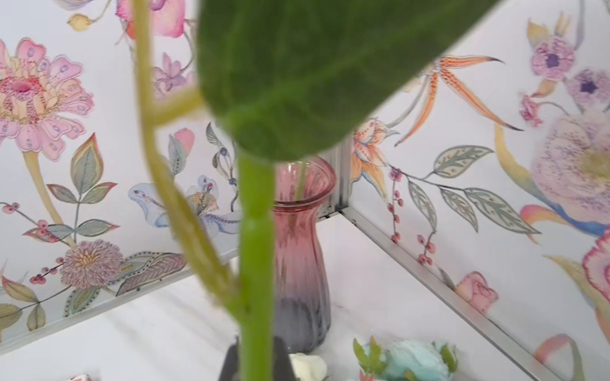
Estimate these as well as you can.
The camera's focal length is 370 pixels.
The range from the camera to the surface at [315, 210] is 377 mm.
From the camera's viewpoint, the closer of the surface at [167, 340] and the surface at [360, 149] is the surface at [167, 340].
Of the surface at [242, 350] and the surface at [51, 75], nearest the camera position is the surface at [242, 350].
Seen from the camera, the surface at [413, 308] lies at a depth of 540 mm.
In camera coordinates, the surface at [533, 164] has a depth of 432 mm.
The 3D distance between the surface at [167, 340] and the surface at [360, 149] comes to 412 mm.
